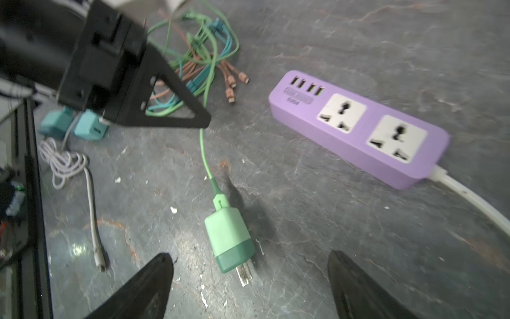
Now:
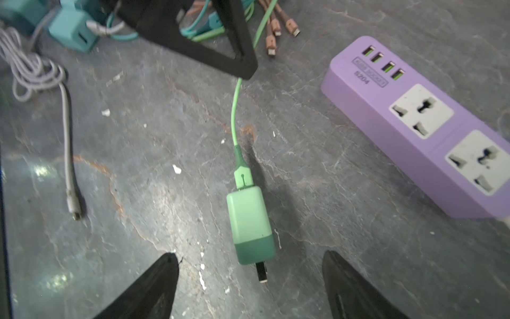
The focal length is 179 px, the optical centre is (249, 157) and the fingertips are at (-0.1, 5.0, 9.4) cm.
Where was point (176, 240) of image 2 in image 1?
[179, 269]
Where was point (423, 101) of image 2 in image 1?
[342, 105]
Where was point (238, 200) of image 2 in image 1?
[212, 220]
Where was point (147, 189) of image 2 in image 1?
[153, 232]
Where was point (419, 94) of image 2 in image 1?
[338, 100]
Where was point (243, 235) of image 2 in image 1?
[220, 248]
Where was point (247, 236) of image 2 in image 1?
[223, 248]
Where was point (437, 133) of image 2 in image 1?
[357, 126]
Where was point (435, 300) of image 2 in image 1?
[403, 267]
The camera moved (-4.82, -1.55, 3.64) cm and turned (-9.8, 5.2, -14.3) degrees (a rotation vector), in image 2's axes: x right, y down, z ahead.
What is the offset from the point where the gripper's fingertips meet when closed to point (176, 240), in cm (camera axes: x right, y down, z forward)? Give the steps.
Same point in image 1: (179, 269)
Lens distortion: small
Without the rotation = (179, 269) rotated by (9.8, -5.2, 14.3) degrees = (145, 213)
Disparity in x = 145 - 176 = -31 px
Pixels from centre = 145 - 249 = -104 px
Depth = (focal length * move right - pixels from centre * move ahead) / disparity = (179 * (-4.82) - (-104) * 3.64) / (-31) = (-862.78 - (-378.56)) / (-31) = -484.22 / (-31) = 15.6 cm
Right of the camera ≈ -6.4 cm
Down from the camera ≈ 6.7 cm
Offset = (right, down, depth) - fingertips = (-6.4, 6.7, 15.6) - (-0.1, 5.0, 9.4) = (-6.3, 1.7, 6.2) cm
Between the fingers? no
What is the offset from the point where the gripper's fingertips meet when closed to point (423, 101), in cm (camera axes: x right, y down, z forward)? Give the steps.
Same point in image 1: (342, 105)
Lens distortion: small
Without the rotation = (342, 105) rotated by (9.8, -5.2, 14.3) degrees = (340, 97)
Disparity in x = 340 - 423 = -83 px
Pixels from centre = 340 - 249 = 91 px
Depth = (focal length * move right - pixels from centre * move ahead) / disparity = (179 * (-4.82) - 91 * 3.64) / (-83) = (-862.78 - 331.24) / (-83) = -1194.02 / (-83) = 14.4 cm
Right of the camera ≈ 14.1 cm
Down from the camera ≈ -4.2 cm
Offset = (right, down, depth) - fingertips = (14.1, -4.2, 14.4) - (-0.1, 5.0, 9.4) = (14.2, -9.2, 5.0) cm
Between the fingers? no
